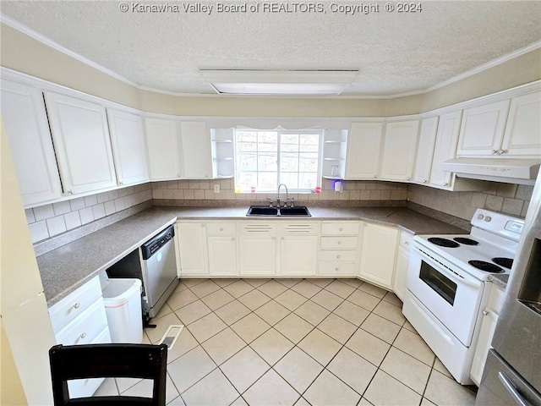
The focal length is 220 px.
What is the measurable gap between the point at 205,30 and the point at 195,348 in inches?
94.5

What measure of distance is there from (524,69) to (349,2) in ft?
4.92

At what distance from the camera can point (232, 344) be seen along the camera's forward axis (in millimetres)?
1915

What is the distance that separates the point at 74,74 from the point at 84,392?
2279 millimetres

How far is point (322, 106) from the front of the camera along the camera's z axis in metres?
2.78

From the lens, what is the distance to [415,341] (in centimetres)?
195

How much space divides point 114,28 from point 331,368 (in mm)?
2816

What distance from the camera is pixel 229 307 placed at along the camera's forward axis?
7.80 feet

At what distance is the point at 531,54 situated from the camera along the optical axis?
151 cm

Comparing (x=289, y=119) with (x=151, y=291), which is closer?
(x=151, y=291)

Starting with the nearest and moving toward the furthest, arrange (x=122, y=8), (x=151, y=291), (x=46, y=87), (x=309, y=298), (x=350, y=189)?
(x=122, y=8)
(x=46, y=87)
(x=151, y=291)
(x=309, y=298)
(x=350, y=189)

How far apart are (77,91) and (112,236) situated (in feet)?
4.05

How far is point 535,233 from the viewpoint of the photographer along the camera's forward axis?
0.99 metres

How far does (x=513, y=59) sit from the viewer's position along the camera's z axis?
1.61 m

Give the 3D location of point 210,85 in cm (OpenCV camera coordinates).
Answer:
(-61, -121, 222)

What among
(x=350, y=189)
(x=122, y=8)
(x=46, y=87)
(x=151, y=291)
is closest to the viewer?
(x=122, y=8)

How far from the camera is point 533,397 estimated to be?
980 mm

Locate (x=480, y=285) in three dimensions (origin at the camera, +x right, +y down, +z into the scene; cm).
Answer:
(139, 55, 143)

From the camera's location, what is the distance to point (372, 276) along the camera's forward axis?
272 centimetres

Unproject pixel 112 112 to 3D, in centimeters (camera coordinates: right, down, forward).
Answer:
(-150, -86, 204)

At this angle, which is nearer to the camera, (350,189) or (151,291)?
(151,291)

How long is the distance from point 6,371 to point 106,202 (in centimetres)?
181

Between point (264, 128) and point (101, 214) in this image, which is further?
point (264, 128)
